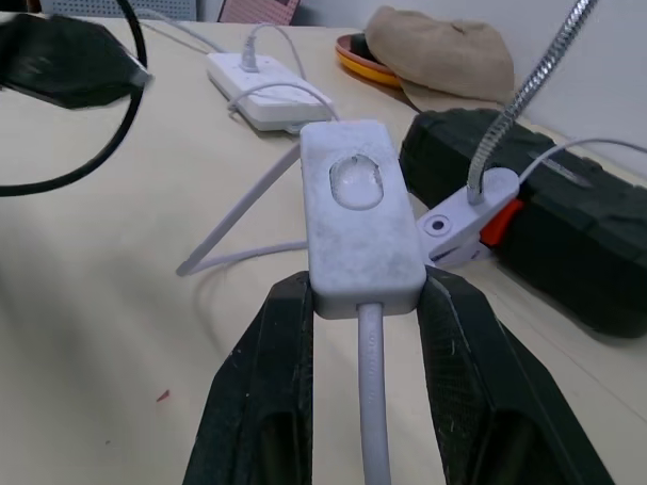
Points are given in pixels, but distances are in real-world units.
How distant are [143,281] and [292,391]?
200 millimetres

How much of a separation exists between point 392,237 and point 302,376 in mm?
41

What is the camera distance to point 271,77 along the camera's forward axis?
47.5 centimetres

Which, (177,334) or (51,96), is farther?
(177,334)

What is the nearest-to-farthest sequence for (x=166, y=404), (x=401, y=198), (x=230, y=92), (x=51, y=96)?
(x=401, y=198), (x=51, y=96), (x=166, y=404), (x=230, y=92)

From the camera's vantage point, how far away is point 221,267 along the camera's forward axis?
0.845 feet

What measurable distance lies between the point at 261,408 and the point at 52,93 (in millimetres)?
129

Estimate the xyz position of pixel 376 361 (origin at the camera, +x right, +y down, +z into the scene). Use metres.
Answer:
(0.011, 0.025, 0.089)

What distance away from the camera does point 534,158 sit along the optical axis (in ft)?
1.057

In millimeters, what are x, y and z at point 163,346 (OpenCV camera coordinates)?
(-81, 53, 211)

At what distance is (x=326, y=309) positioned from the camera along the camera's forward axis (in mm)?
92

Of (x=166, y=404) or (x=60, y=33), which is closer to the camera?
(x=60, y=33)

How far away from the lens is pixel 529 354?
0.067 metres

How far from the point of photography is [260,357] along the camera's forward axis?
0.067 meters

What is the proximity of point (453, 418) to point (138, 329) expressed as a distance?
0.613 ft

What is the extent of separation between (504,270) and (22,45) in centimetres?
31.6

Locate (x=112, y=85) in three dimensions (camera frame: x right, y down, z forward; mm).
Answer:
(-70, -52, 138)

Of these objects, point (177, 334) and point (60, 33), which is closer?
point (60, 33)

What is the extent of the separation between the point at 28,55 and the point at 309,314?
134mm

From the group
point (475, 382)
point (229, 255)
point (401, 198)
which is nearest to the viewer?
point (475, 382)

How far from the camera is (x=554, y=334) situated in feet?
0.929

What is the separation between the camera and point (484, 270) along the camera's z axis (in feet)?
1.049

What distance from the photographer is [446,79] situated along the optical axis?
560mm
